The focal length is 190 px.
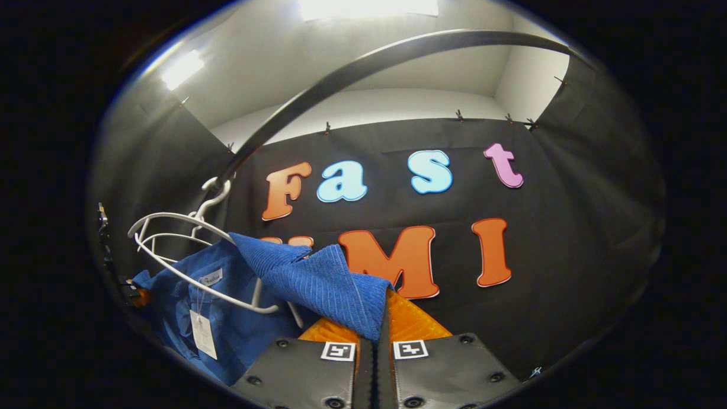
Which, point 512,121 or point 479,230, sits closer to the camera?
point 479,230

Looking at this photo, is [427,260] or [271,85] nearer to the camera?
[427,260]

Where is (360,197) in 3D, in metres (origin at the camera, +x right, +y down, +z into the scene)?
(-0.013, -0.033, 0.804)

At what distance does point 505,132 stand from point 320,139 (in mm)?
1093

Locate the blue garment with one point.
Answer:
[322,279]

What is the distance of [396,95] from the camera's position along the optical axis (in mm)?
1651

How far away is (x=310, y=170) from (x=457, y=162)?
720 millimetres

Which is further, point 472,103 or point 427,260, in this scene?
point 472,103

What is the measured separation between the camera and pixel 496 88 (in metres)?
1.453

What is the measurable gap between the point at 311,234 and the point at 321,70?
1727mm

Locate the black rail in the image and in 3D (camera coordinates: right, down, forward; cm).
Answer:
(357, 66), at (-0.6, -11.5, 10.4)

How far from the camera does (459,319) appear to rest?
51.2cm

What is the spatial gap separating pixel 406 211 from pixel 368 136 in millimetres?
520

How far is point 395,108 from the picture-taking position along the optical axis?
155.0 cm

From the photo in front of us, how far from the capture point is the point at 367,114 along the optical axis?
5.200 ft

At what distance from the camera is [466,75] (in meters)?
1.440

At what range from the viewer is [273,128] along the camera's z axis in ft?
0.498

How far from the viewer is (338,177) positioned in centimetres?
87.6

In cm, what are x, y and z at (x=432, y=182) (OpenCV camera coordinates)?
(28.6, -10.3, 74.5)
